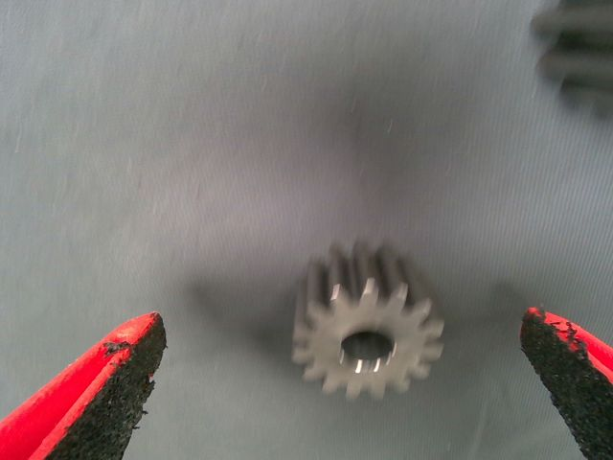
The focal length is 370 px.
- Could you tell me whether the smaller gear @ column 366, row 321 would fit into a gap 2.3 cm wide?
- No.
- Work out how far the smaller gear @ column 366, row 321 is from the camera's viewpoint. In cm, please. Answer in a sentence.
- The distance between the lens and the smaller gear @ column 366, row 321 is 10 cm.
